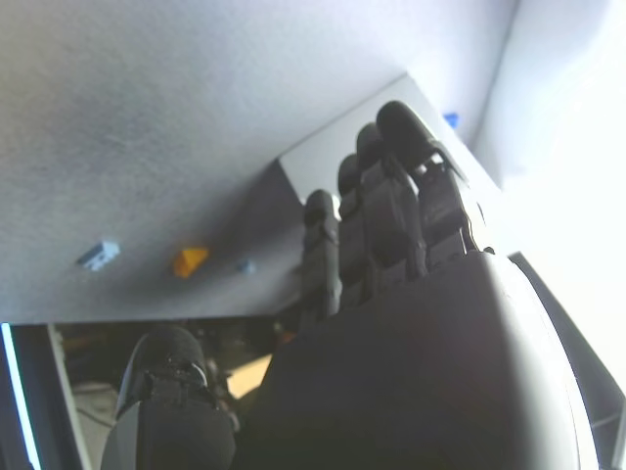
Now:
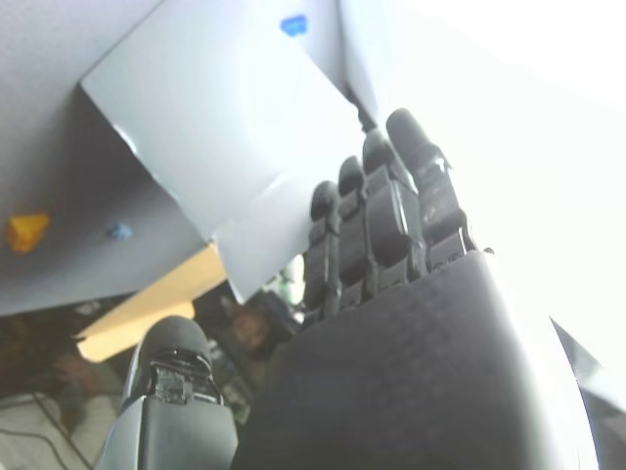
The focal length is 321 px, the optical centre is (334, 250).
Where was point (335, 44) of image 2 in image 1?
[472, 134]
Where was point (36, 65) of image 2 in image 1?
[256, 144]
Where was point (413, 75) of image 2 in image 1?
[554, 175]
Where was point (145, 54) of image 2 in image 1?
[338, 144]
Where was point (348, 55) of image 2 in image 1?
[481, 143]
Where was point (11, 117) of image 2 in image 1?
[222, 178]
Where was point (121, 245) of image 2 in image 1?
[245, 278]
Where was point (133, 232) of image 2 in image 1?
[256, 269]
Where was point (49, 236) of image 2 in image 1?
[199, 265]
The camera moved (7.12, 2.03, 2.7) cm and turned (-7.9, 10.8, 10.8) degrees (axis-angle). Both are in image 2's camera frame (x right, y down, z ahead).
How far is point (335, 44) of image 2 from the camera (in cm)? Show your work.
Match in image 1: (472, 134)
Lens distortion: small
With the camera's turn undone = (472, 134) rotated by (7.9, -10.8, -10.8) degrees = (384, 70)
Shift in x = 384 - 335 = 49 px
Pixels from centre = 384 - 334 = 50 px
Depth = (focal length × move right - pixels from centre × move ahead) / shift = (321 × 7.12 - 50 × 2.7) / 49 = (2285.52 - 135) / 49 = 2150.52 / 49 = 43.9 cm
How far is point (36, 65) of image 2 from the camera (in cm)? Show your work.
Match in image 1: (256, 144)
Lens distortion: too large to triangulate
Estimated depth ≈ 21.4 cm
